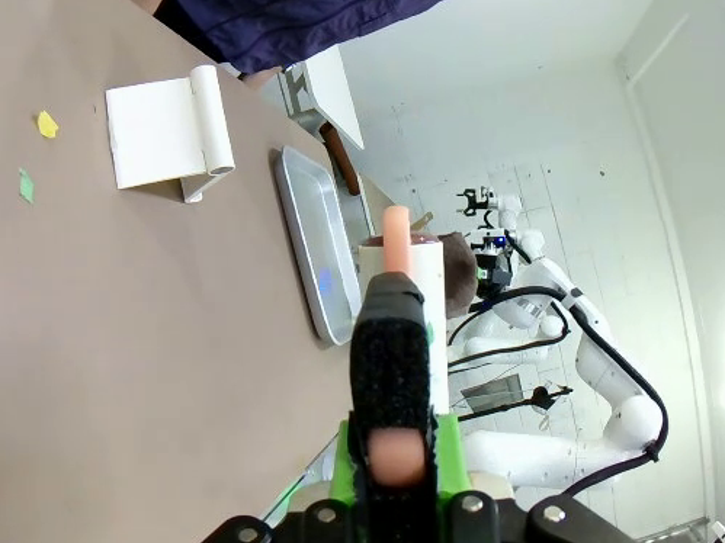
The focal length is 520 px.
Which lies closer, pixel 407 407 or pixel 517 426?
pixel 407 407

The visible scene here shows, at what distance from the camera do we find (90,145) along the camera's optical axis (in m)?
0.417

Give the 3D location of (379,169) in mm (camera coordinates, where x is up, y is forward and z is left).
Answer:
(849, 4283, -137)

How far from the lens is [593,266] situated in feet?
12.254

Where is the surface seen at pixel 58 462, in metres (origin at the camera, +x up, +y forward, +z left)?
(-0.123, 0.298, 0.208)

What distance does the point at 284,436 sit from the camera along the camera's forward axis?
65.5 centimetres

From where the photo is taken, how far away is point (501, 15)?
311.7cm

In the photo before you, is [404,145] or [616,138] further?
[404,145]

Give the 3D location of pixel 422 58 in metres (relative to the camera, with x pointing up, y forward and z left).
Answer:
(1.571, 3.635, -0.415)

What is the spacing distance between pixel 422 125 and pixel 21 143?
403.9 centimetres

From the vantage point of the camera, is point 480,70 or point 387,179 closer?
point 480,70

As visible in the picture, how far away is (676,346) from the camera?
11.364 feet

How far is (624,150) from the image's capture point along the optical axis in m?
3.667

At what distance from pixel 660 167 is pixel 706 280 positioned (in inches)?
36.11

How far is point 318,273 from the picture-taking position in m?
0.979

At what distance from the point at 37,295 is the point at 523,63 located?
13.174 ft

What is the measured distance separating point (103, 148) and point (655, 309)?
397.4 centimetres

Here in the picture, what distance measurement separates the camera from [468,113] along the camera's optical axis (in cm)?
403.6

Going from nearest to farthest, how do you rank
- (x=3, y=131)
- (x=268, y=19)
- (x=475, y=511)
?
(x=475, y=511)
(x=3, y=131)
(x=268, y=19)

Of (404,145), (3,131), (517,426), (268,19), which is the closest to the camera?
(3,131)

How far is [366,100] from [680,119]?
240.1 cm

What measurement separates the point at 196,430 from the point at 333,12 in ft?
2.038

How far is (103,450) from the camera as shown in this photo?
345 mm
